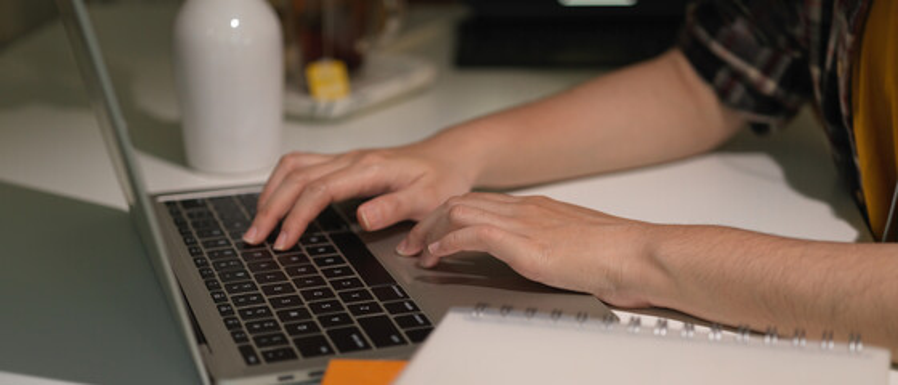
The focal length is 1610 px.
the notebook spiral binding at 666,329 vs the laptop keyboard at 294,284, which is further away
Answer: the laptop keyboard
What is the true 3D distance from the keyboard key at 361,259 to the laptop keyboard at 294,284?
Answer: 6.3 cm
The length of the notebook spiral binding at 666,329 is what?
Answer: 21.9 cm
